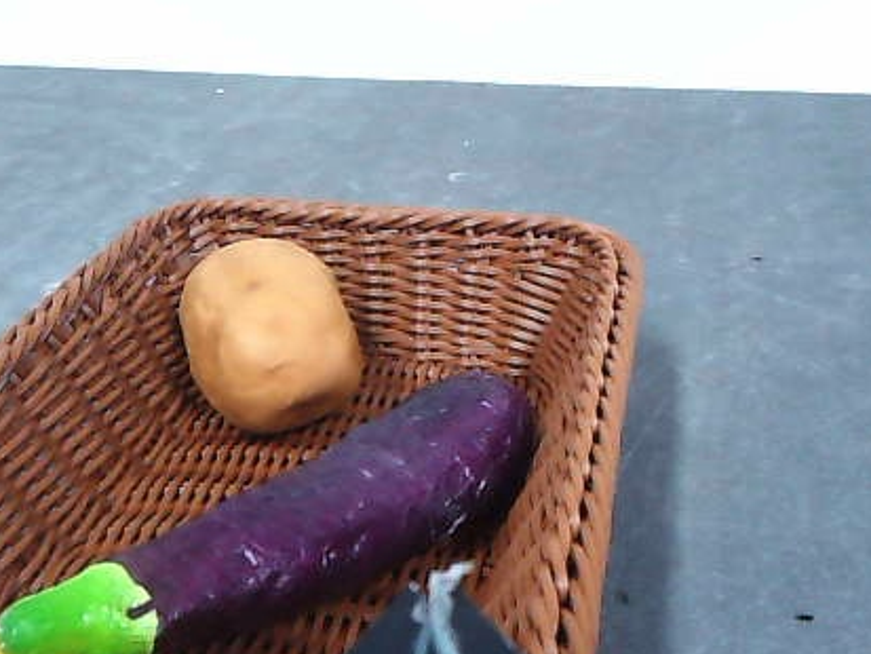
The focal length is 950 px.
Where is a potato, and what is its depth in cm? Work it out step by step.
Position in the image: (268, 332)
Edges: (189, 356), (347, 311)
Span in the image = sqrt((347 - 189)^2 + (356 - 311)^2) = 164 px
True span: about 5.4 cm
Distance = focal length * true span / span in the image = 950 * 5.4 / 164 = 31.3 cm
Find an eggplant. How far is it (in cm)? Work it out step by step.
Position in the image: (433, 469)
Edges: (247, 491), (306, 608)
Span in the image = sqrt((306 - 247)^2 + (608 - 491)^2) = 131 px
True span: about 3.4 cm
Distance = focal length * true span / span in the image = 950 * 3.4 / 131 = 24.7 cm
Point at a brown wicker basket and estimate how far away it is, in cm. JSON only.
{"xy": [72, 446], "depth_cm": 30.4}
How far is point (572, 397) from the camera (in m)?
0.28
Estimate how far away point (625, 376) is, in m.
0.28
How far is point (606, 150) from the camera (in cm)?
59.8
